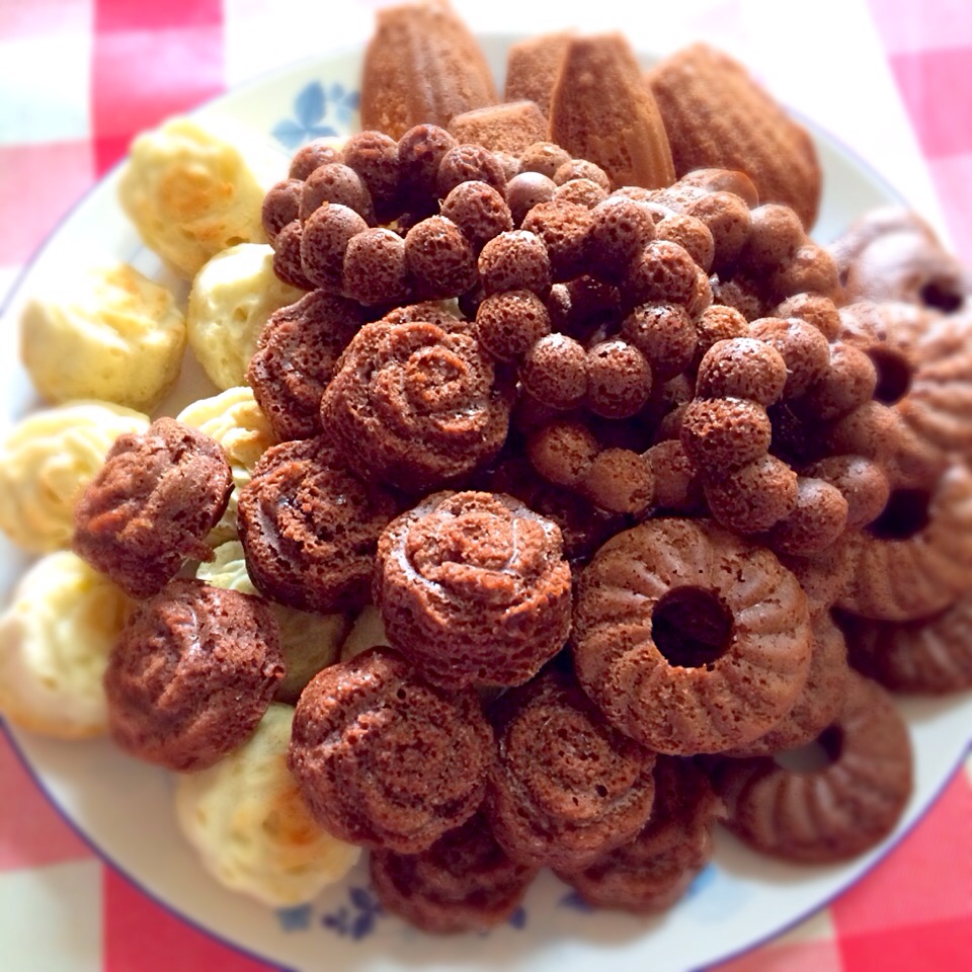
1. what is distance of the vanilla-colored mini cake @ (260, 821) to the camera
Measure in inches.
11.4
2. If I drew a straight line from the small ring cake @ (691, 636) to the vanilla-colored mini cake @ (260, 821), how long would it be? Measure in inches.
3.7
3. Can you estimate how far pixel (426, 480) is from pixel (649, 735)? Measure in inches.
2.6
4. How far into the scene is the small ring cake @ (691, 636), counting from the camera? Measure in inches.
11.1
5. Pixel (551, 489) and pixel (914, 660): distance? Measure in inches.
3.0
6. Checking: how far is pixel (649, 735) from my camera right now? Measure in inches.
10.9
